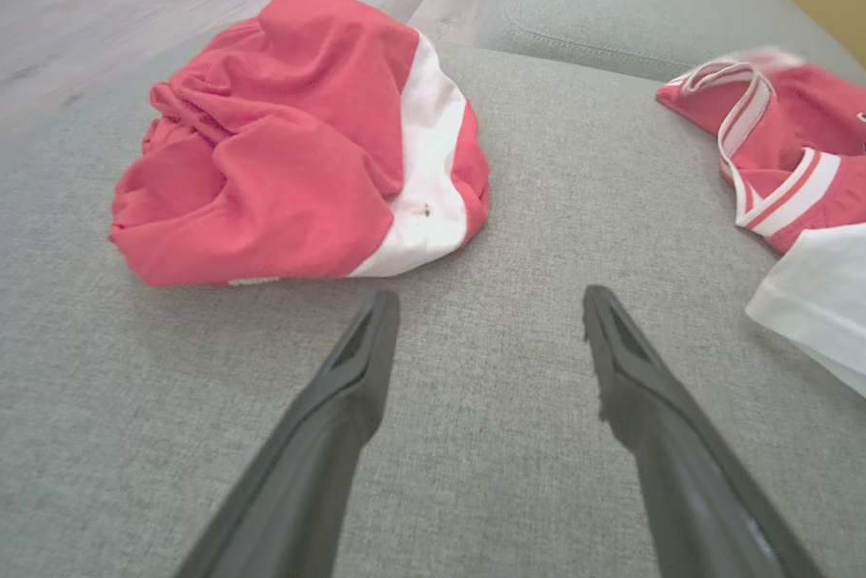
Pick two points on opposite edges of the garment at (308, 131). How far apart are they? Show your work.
Real span ~ 14.7 cm
Endpoints: (144, 139), (476, 123)
Span in pixels = sqrt((476 - 144)**2 + (139 - 123)**2) = 332 px
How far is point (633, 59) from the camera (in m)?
0.558
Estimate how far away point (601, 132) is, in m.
0.301
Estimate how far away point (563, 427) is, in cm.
16.5
